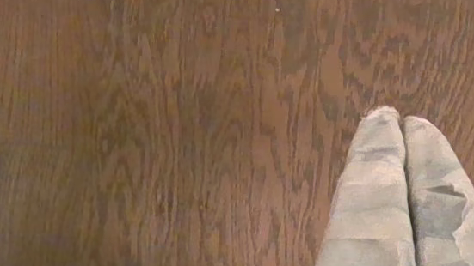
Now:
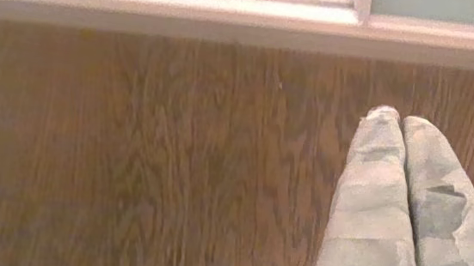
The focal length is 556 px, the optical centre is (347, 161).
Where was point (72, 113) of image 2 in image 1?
[45, 43]
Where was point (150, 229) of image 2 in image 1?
[139, 173]
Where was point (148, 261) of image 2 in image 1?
[138, 207]
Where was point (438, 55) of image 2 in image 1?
out of view
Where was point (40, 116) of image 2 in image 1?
[8, 46]
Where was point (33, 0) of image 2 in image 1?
out of view
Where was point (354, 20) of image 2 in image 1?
out of view
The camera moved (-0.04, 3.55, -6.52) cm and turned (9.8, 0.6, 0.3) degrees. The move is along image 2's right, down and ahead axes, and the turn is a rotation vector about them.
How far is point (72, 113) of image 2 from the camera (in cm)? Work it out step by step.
Same point in image 1: (45, 43)
Lens distortion: small
Corrected for the turn = (45, 43) rotated by (-9.8, -0.6, -0.3) degrees = (43, 141)
Parallax in x = 43 - 72 = -29 px
Pixels from centre = 43 - 347 = -304 px
Depth = (focal length * move right - pixels from centre * move ahead) / parallax = (556 * (-0.04) - (-304) * (-6.52)) / (-29) = (-22.24 - 1982.08) / (-29) = -2004.32 / (-29) = 69.1 cm
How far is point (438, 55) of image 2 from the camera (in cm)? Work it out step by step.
Same point in image 1: out of view, so can't triangulate
Depth by eye: about 69.6 cm
